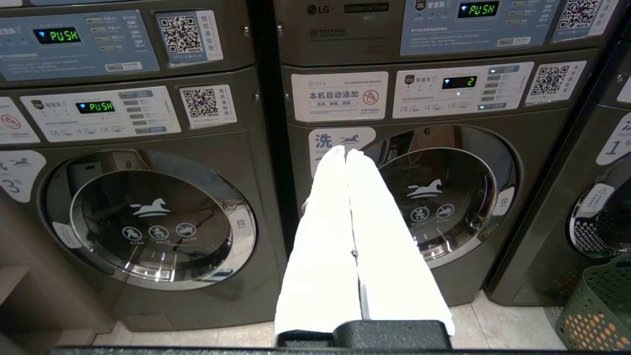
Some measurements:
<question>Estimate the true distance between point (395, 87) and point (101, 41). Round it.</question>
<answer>Approximately 22 in.</answer>
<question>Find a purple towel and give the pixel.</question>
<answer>I'd need a view that shows the purple towel, and this one doesn't.</answer>
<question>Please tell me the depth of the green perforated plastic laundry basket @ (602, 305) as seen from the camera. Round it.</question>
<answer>Approximately 37 in.</answer>
